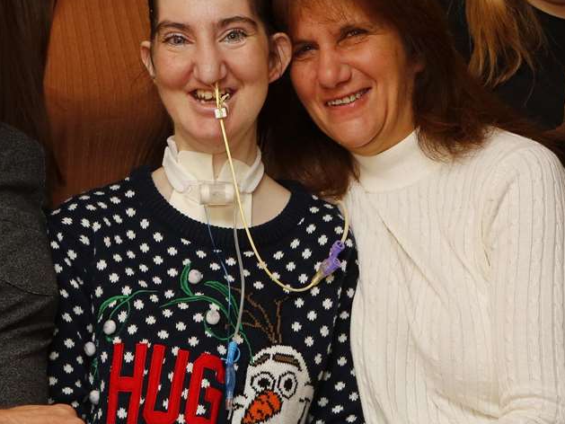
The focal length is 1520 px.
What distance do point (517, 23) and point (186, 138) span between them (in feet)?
1.86

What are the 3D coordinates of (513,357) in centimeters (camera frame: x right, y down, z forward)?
(27, 17, 180)

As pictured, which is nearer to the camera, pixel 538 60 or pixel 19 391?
pixel 19 391

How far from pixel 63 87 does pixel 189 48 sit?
1.15 feet

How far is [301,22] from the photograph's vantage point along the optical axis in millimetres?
2006

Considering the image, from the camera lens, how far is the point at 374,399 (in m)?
1.93

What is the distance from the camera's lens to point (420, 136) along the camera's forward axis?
1995mm

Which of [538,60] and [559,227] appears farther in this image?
[538,60]

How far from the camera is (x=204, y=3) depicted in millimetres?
1970

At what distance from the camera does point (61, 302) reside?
1948mm

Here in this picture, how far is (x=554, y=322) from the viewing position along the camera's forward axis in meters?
1.79

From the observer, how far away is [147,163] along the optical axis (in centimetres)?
219

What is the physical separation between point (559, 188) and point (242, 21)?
0.46 meters

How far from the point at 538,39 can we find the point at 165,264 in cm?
68

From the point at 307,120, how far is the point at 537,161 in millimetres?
385

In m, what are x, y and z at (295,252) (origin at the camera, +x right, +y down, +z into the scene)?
(0.02, 0.05, 1.98)

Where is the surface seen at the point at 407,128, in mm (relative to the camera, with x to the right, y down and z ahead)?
(166, -111, 2016)

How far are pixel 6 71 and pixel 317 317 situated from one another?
0.61 meters

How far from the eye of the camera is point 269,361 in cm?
191

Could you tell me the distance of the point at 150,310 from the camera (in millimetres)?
1920
